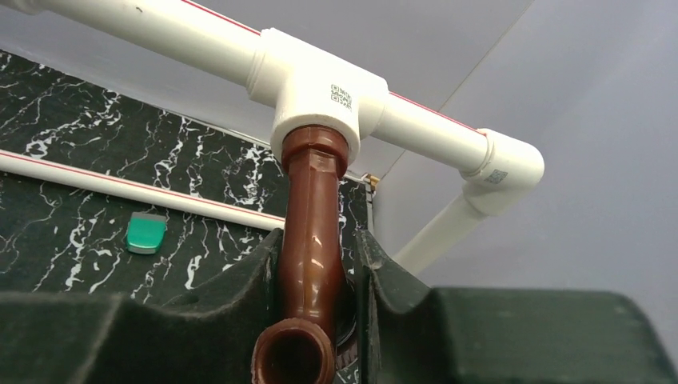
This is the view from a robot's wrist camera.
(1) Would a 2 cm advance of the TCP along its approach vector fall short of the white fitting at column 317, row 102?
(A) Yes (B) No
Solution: A
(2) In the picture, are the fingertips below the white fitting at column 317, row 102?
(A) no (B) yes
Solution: B
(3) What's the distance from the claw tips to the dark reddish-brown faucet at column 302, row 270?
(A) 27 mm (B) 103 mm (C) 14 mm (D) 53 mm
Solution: D
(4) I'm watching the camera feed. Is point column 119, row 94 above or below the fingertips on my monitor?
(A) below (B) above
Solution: B
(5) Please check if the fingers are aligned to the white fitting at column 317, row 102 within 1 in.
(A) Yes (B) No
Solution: B
